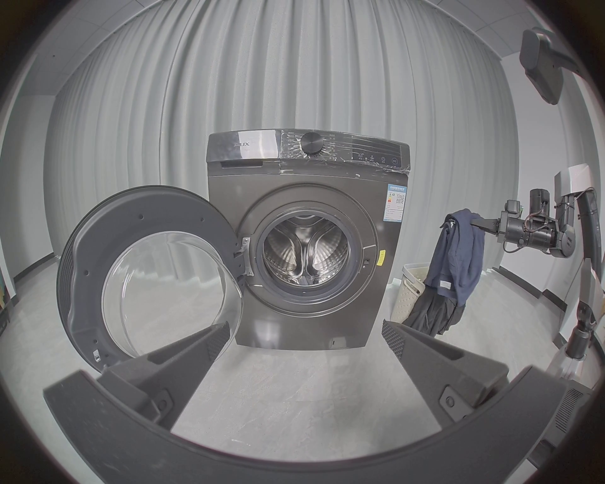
The dark cloth at (434, 311) lies at a distance from the basket at (410, 287) of about 6.4 inches.
Between the dark cloth at (434, 311) and the basket at (410, 287), the one that comes first in depth is the dark cloth.
The actual distance between the point at (377, 359) and the point at (362, 337) is close to 5.7 inches.
The point at (274, 117) appears at a camera distance of 30.7 inches.
distance from the point at (274, 117) to the point at (303, 176) is roughly 26.1 inches
